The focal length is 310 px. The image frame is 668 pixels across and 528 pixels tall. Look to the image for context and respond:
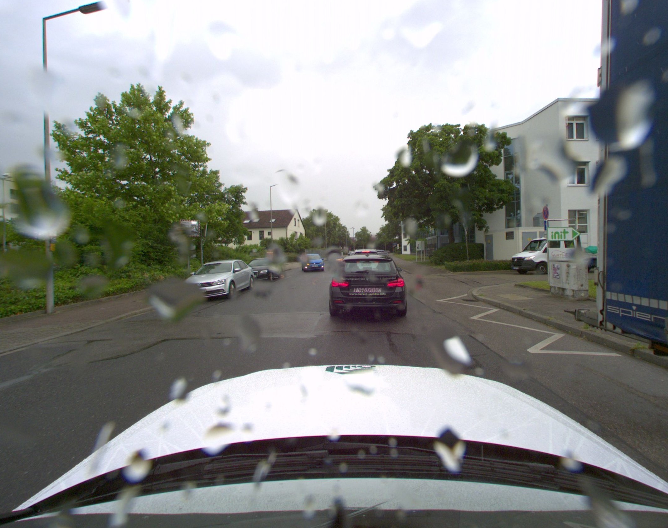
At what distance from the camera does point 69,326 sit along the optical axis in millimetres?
7786

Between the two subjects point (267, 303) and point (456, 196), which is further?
point (456, 196)

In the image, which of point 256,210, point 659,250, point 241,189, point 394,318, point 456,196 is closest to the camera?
point 659,250

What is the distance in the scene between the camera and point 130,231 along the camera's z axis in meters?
15.6

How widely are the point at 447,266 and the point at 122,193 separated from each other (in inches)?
829

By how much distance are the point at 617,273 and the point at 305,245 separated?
52060 millimetres

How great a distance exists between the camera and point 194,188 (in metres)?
20.3

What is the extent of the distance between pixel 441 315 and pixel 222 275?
787cm

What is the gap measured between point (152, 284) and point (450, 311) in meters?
12.6

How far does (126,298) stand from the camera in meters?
11.7

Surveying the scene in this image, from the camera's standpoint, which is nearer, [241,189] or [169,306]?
[169,306]

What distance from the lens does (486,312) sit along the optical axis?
7487 mm

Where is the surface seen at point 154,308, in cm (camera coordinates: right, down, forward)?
(-573, 140, 1016)

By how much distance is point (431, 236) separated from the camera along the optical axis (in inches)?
1771

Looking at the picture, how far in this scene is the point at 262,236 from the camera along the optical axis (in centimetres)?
6047

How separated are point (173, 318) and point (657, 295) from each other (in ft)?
29.1

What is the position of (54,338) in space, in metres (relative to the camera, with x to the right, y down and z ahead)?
(-5.88, 1.54, 6.79)

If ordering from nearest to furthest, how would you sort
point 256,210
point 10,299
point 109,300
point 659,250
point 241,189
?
point 659,250 → point 10,299 → point 109,300 → point 241,189 → point 256,210

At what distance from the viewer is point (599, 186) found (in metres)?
2.18

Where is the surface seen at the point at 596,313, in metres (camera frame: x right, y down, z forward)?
(1.96, 0.36, 2.22)

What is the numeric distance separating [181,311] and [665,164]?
1025 cm

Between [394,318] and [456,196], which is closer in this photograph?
[394,318]

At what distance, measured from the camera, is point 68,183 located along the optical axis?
16.9 m
